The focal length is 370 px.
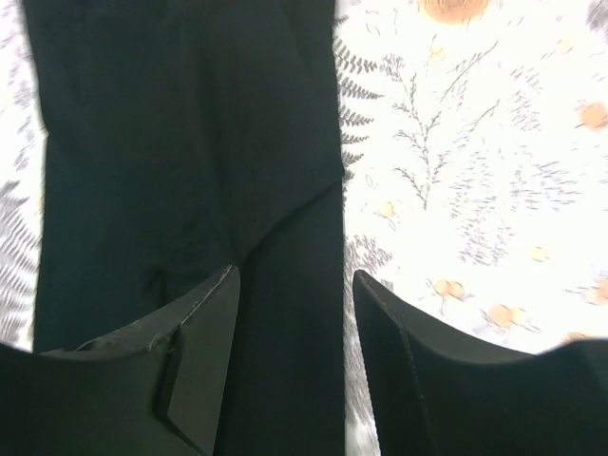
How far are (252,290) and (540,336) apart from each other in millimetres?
177

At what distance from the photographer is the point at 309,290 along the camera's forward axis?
242 mm

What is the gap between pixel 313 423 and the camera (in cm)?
23.3

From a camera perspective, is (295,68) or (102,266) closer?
(295,68)

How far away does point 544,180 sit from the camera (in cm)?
22.4

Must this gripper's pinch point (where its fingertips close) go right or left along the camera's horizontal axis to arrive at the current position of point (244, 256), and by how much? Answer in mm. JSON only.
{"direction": "left", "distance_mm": 32}

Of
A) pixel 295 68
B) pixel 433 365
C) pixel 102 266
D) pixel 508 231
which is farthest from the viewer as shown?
pixel 102 266

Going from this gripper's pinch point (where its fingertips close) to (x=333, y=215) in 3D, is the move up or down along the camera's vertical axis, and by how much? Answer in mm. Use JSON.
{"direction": "up", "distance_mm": 29}

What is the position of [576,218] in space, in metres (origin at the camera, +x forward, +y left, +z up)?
(0.218, -0.166, 0.007)

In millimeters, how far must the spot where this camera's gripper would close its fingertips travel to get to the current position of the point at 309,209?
101

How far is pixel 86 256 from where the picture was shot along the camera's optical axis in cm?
28.4

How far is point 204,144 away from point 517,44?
215 millimetres

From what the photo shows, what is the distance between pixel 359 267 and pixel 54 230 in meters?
0.24

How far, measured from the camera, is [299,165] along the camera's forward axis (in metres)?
0.24

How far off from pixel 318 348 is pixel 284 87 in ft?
0.57

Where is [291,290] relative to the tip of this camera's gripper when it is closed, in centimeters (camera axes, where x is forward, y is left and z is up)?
(9.5, 0.2, -2.0)

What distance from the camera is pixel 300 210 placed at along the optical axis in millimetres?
243

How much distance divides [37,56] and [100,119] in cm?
8.7

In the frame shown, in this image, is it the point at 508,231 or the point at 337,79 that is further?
the point at 337,79

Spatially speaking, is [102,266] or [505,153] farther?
[102,266]

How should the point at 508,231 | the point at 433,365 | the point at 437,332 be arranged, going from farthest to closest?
the point at 508,231 > the point at 437,332 > the point at 433,365

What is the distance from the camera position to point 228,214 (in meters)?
0.25

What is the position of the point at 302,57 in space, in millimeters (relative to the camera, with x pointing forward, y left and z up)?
(252, -4, 118)

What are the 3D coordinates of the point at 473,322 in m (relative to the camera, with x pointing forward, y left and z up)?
(0.225, -0.108, -0.055)

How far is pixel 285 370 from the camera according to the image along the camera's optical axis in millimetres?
241

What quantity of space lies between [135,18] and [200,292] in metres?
0.29

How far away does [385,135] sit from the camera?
0.822 feet
